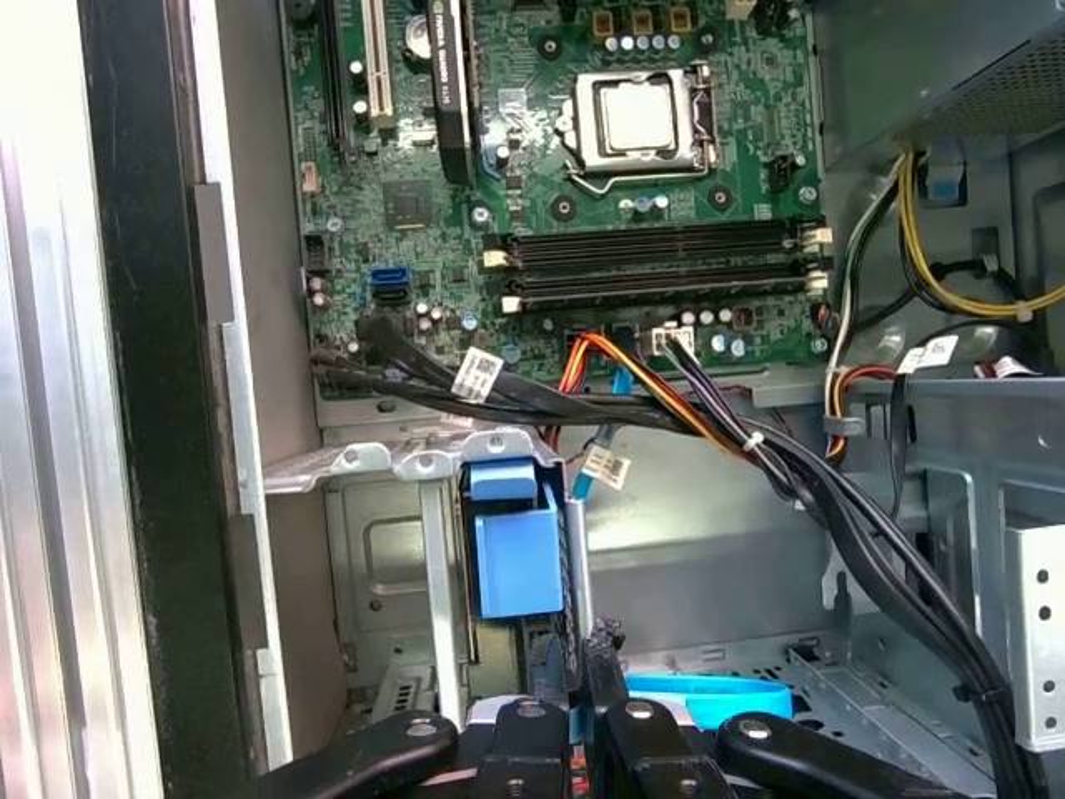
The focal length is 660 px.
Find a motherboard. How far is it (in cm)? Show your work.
Position in the image: (530, 173)
Edge pixels: (300, 190), (817, 190)
Span in pixels = 817 - 300 = 517 px
Real span ~ 24.3 cm
Depth = focal length * real span / span in pixels = 660 * 24.3 / 517 = 31.0 cm
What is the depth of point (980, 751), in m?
0.24
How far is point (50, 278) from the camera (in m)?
0.14
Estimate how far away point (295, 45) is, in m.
0.30
